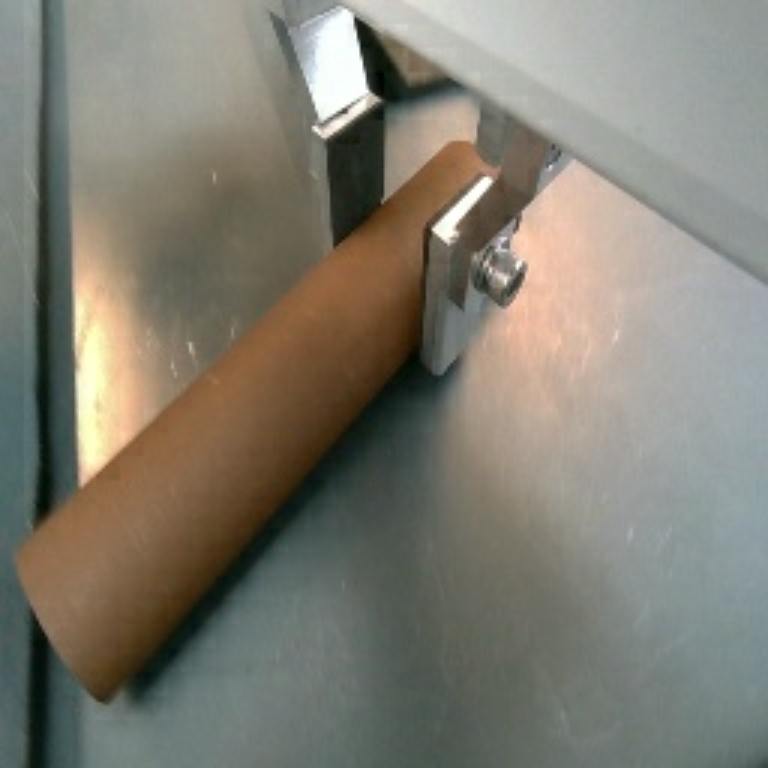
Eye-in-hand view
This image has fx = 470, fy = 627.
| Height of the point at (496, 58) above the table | 82 mm |
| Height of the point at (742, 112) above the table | 89 mm |
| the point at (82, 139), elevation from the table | 0 mm |
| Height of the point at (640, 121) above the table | 84 mm |
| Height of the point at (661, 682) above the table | 0 mm |
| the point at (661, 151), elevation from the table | 83 mm |
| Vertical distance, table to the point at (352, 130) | 38 mm |
